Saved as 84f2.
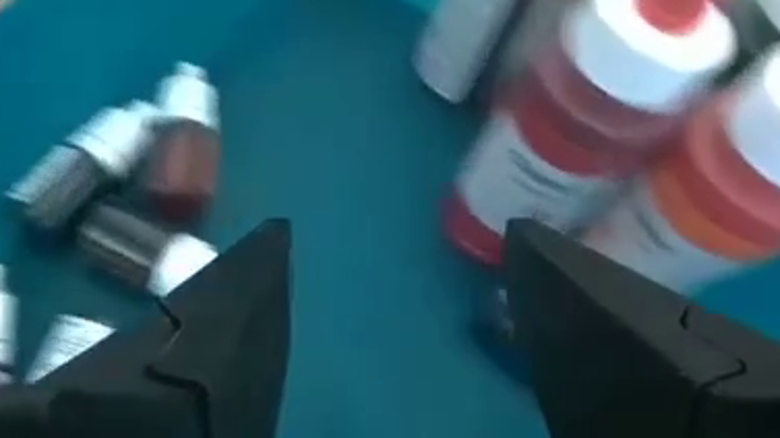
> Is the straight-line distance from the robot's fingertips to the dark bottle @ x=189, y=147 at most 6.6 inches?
Yes
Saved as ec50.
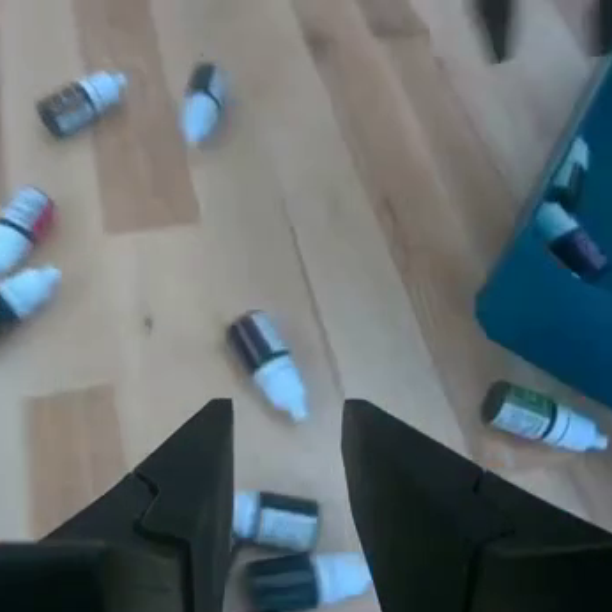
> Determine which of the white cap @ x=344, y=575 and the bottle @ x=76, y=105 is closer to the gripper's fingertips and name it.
The white cap
